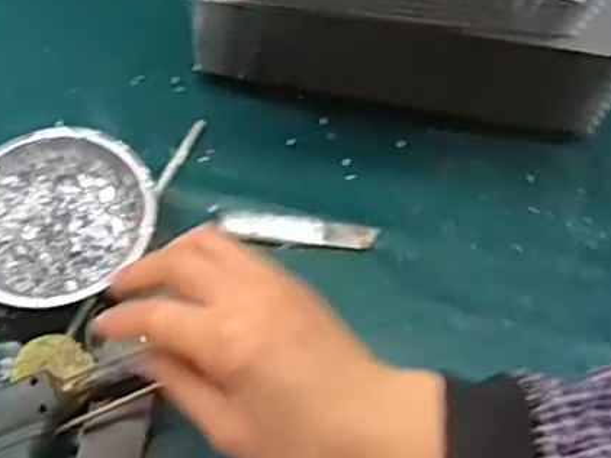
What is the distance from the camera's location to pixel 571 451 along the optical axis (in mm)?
339

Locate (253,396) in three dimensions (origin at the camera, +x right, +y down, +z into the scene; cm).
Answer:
(-2.2, 6.7, 33.9)

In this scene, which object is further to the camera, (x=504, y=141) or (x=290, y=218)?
(x=504, y=141)

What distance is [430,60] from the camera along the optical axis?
583mm

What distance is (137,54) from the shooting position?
60.8 cm

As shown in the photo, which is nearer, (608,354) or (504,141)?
(608,354)

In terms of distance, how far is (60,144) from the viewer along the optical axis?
528 millimetres

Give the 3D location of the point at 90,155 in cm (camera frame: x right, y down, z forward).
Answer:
(-14.5, -4.9, 53.4)

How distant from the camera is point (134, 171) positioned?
1.689 feet

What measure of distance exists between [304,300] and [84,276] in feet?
0.64

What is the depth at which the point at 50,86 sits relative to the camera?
587mm

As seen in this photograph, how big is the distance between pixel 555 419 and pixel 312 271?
0.737 ft

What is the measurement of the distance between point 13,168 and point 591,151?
41.3cm

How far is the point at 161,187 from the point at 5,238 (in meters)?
0.11

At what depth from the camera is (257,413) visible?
34.1 cm

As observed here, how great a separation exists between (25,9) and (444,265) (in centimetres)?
37.8

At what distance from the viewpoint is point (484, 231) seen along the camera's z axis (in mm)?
577

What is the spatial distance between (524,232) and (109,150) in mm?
285

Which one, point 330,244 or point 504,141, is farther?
point 504,141

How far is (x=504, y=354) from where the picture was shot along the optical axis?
54.1 cm

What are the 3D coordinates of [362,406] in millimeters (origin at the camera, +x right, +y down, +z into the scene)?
(21, 70, 346)
